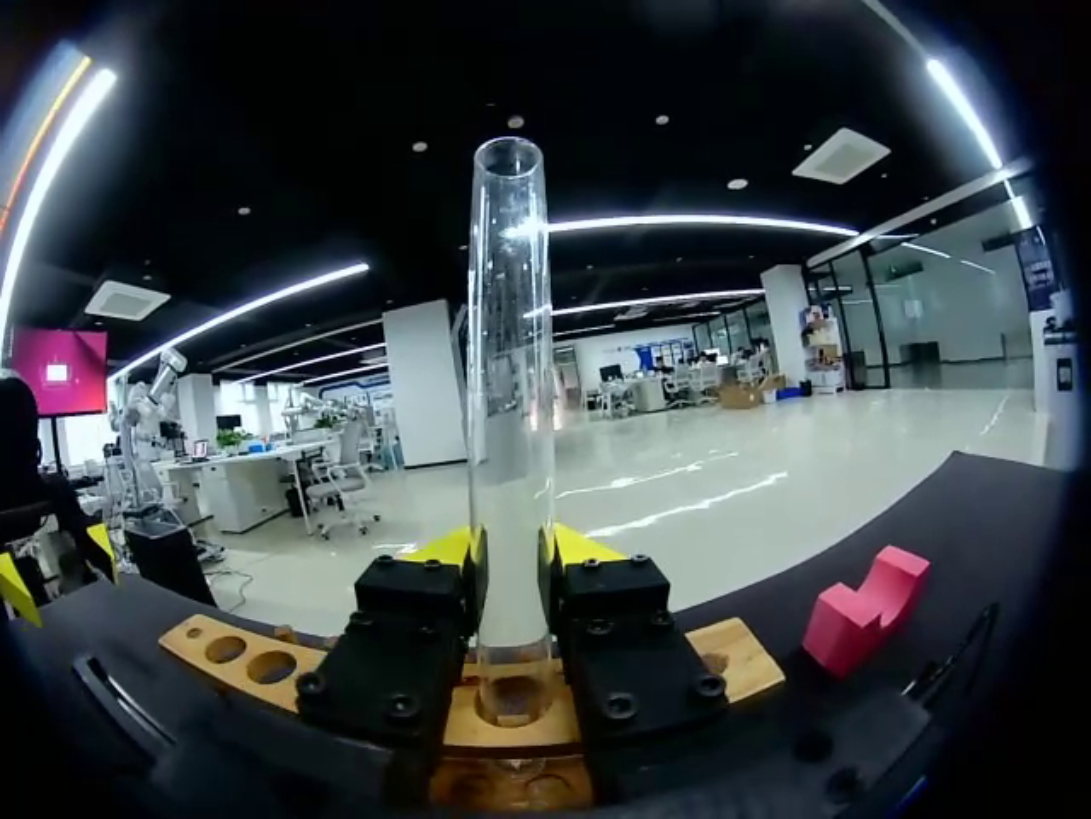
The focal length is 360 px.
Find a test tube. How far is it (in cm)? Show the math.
Pixel: (508, 345)
Edge pixels: (467, 430), (553, 430)
Size in the image = 553 - 467 = 86 px
Real size ≈ 2.2 cm
Distance = focal length × real size / size in the image = 360 × 2.2 / 86 = 9.2 cm
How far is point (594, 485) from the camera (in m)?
3.035
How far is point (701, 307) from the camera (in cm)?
530.3
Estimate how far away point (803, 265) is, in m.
4.606
